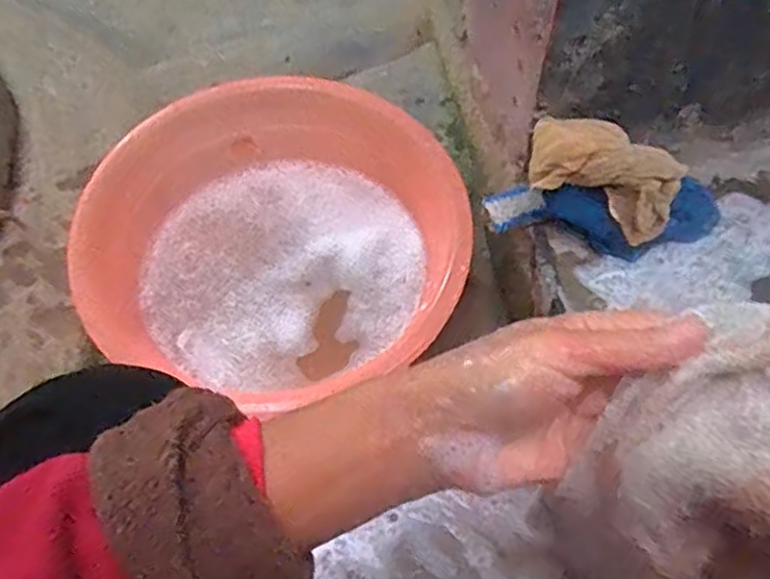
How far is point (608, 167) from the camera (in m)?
0.678
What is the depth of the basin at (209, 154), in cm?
82.8
